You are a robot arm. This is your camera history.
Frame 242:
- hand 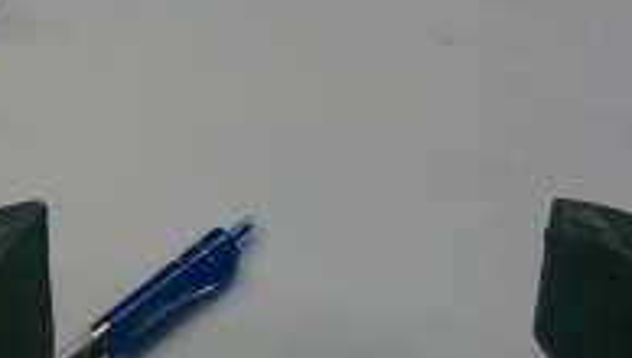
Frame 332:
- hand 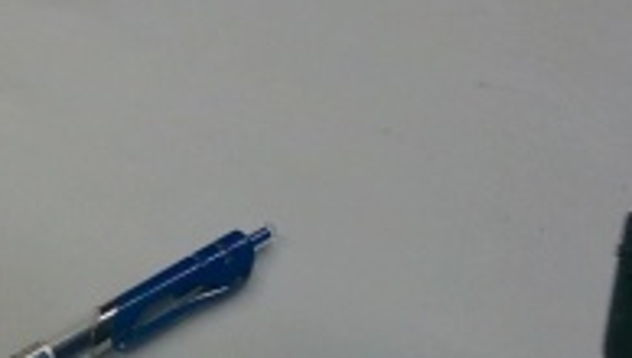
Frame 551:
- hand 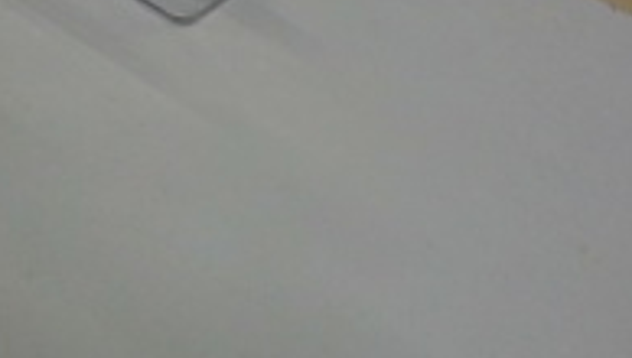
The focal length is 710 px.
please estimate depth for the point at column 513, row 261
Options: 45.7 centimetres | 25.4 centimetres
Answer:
25.4 centimetres
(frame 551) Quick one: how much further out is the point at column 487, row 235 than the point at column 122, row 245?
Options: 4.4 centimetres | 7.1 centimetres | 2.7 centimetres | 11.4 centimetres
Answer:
4.4 centimetres
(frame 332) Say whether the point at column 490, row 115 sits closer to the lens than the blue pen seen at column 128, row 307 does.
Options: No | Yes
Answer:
No
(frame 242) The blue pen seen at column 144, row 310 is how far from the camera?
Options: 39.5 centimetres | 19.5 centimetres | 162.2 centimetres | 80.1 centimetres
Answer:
19.5 centimetres
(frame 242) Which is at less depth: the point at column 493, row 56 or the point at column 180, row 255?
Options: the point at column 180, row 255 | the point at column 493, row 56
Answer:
the point at column 180, row 255
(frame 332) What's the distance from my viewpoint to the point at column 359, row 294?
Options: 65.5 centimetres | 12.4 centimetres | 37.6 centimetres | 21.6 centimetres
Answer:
21.6 centimetres
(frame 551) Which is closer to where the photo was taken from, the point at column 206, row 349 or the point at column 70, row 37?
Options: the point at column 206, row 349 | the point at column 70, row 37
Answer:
the point at column 206, row 349
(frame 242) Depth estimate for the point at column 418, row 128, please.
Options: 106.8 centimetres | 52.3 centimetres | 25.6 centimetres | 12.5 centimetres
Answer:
25.6 centimetres
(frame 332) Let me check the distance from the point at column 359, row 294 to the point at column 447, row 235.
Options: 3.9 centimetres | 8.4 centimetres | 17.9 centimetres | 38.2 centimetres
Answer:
3.9 centimetres
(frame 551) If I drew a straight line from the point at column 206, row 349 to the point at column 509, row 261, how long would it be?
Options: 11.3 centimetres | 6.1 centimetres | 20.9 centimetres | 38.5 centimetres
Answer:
11.3 centimetres
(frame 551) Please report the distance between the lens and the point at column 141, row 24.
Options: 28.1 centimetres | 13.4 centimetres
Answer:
28.1 centimetres
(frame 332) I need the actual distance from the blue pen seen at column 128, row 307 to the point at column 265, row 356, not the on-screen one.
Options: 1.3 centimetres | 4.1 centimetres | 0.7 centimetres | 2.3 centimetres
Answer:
4.1 centimetres
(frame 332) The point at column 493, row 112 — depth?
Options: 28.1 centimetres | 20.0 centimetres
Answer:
28.1 centimetres
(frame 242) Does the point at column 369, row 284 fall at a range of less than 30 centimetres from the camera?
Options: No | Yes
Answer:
Yes
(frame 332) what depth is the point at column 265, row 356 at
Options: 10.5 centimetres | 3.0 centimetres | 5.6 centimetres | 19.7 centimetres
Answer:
19.7 centimetres
